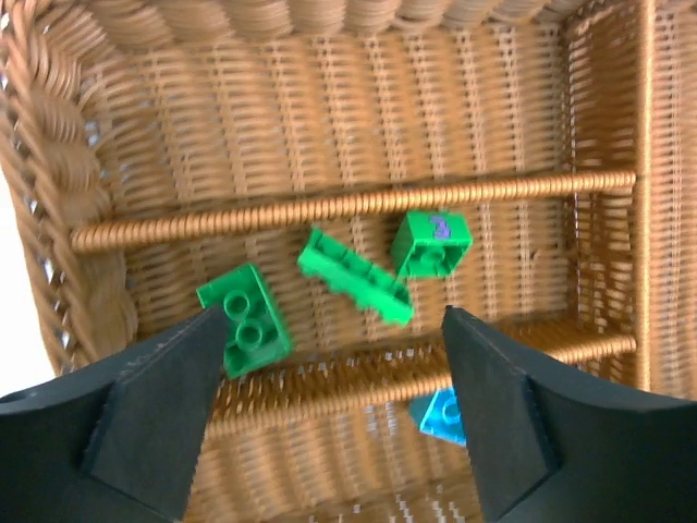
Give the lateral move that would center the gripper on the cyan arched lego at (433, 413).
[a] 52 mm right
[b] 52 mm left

a

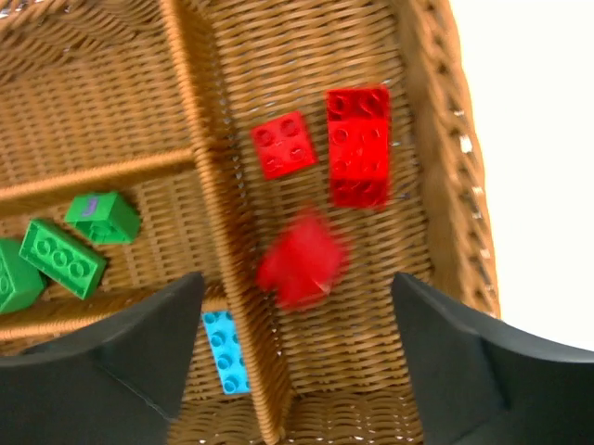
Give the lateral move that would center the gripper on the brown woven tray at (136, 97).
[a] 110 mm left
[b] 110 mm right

a

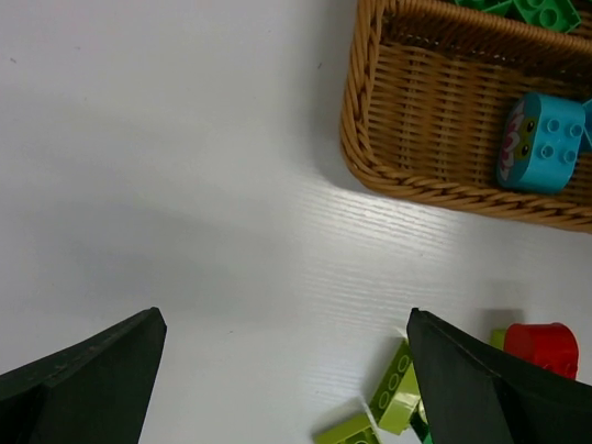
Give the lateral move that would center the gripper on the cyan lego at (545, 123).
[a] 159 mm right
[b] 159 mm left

a

